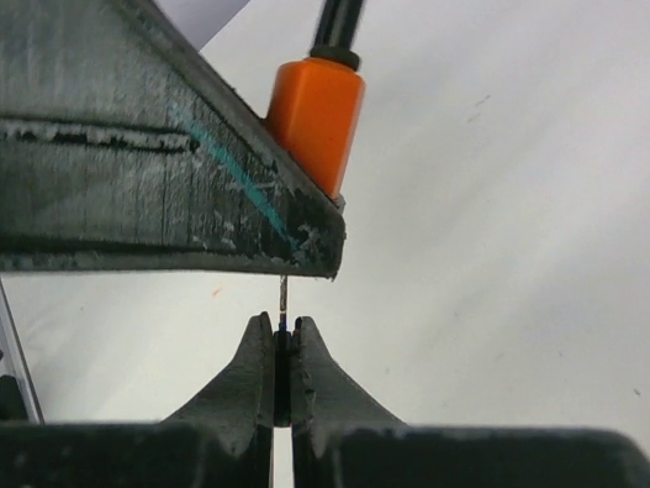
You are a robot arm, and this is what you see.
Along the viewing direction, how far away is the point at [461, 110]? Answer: Around 42.3 cm.
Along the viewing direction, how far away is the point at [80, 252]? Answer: Around 9.6 cm.
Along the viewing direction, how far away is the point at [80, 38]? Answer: Around 9.1 cm.
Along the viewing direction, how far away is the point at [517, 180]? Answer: Around 37.8 cm.
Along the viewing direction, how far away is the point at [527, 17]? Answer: Around 43.5 cm.
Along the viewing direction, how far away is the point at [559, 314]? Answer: Around 32.8 cm.
